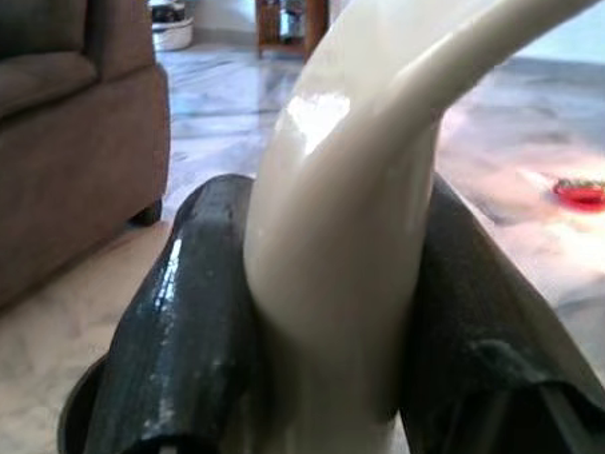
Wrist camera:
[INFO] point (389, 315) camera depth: 6.6 cm
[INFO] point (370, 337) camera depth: 6.6 cm
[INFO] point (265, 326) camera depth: 6.4 cm
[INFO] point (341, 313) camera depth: 6.3 cm
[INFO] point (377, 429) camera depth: 7.9 cm
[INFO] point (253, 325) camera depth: 6.3 cm
